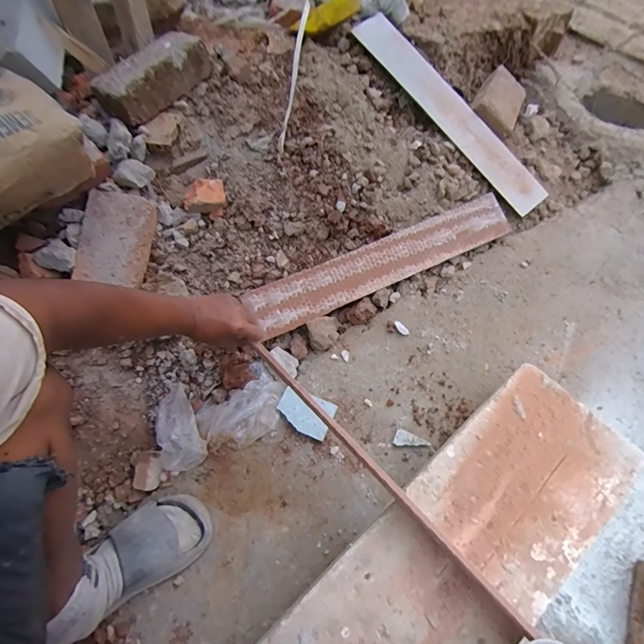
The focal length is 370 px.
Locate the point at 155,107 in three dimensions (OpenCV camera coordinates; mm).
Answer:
(-318, -409, 712)

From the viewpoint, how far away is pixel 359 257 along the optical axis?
2.523 ft

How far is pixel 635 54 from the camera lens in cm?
108.8

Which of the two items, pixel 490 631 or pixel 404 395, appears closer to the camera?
pixel 490 631

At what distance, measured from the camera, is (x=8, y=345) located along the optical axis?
268mm

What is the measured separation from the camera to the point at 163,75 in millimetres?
690

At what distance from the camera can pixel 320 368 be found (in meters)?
0.73

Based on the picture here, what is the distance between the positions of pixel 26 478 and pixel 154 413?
0.37m

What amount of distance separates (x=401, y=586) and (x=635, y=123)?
131.9 cm

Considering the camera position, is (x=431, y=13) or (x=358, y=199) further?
(x=431, y=13)

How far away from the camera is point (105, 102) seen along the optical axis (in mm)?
711

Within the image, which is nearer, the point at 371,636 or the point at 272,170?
the point at 371,636

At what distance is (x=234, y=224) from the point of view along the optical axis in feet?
2.49

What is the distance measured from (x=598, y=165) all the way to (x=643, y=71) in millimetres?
400

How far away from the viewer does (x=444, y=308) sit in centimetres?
77.3

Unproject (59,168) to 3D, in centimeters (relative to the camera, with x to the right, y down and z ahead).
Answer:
(-38.3, -22.4, 54.4)

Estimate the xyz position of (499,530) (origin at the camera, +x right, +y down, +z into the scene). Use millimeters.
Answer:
(231, 272, 487)

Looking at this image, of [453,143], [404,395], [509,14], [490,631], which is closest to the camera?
[490,631]

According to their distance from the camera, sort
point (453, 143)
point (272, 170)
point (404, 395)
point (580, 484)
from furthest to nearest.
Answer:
point (453, 143)
point (272, 170)
point (404, 395)
point (580, 484)

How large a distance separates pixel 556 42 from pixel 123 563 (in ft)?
5.06

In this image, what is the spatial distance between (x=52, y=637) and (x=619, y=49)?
183.5 cm

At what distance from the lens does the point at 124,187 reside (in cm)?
69.1

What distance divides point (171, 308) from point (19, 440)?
216mm
